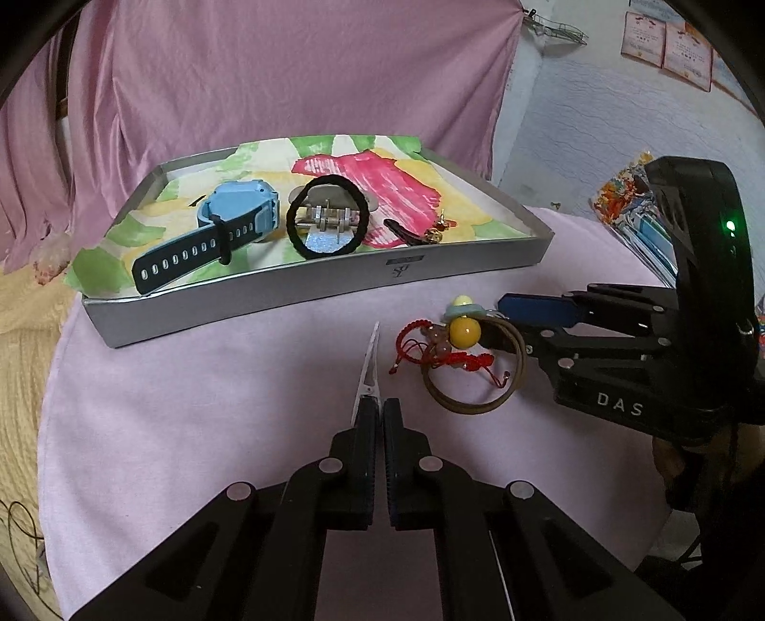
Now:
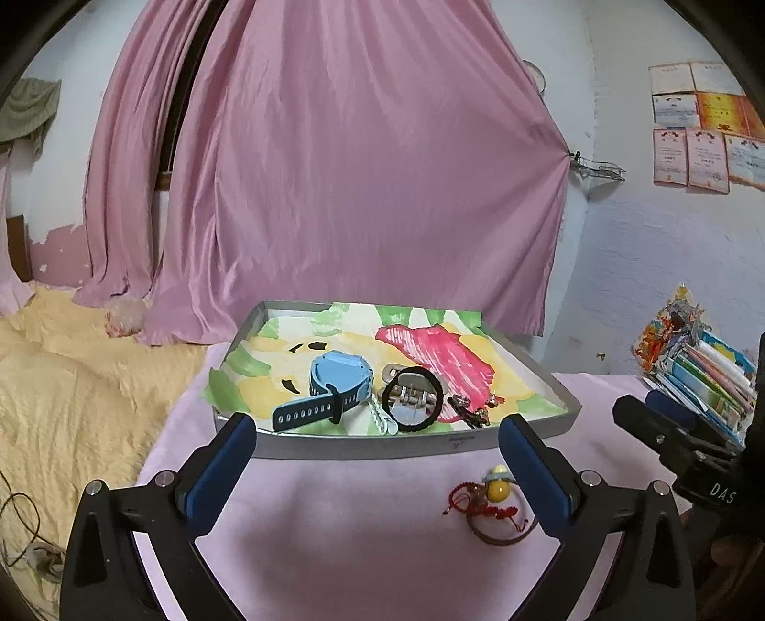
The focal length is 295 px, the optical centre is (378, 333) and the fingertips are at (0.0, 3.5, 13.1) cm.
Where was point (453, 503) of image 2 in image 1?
[402, 351]
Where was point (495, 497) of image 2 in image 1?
[460, 342]
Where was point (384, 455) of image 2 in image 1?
[299, 296]
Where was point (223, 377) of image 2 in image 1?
[100, 254]
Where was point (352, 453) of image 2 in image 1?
[254, 300]
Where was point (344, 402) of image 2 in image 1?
[235, 233]
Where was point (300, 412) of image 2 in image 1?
[172, 258]
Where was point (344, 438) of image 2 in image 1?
[233, 277]
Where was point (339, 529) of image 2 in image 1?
[246, 405]
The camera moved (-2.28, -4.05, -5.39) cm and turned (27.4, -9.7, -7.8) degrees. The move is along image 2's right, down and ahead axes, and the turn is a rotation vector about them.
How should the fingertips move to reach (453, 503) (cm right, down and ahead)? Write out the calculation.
Same point in image 1: (402, 351)
Lens distortion: too large to triangulate
Depth: about 17.9 cm
Right of the camera: about 5.3 cm
Down from the camera: about 12.0 cm
From the fingertips = (right, down, depth) - fingertips = (5.3, 12.0, 17.9) - (0.0, 3.5, 13.1) = (5.3, 8.5, 4.8) cm
Between the fingers? no
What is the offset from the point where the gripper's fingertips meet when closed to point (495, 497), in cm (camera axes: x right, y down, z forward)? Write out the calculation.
Same point in image 1: (460, 342)
Lens distortion: too large to triangulate
Depth: about 17.6 cm
Right of the camera: about 8.4 cm
Down from the camera: about 11.8 cm
From the fingertips = (right, down, depth) - fingertips = (8.4, 11.8, 17.6) - (0.0, 3.5, 13.1) = (8.4, 8.3, 4.5) cm
Between the fingers? no
